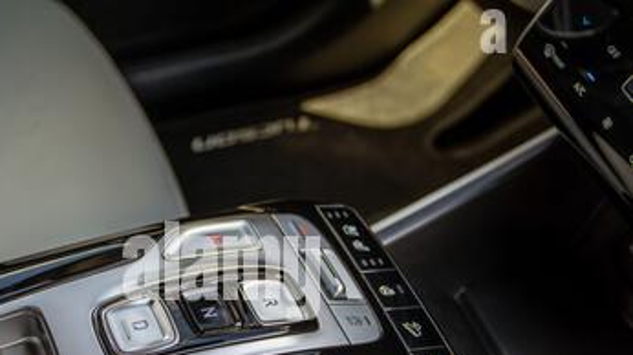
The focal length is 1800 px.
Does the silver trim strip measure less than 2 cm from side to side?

Yep

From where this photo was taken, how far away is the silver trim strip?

Approximately 71.6 cm

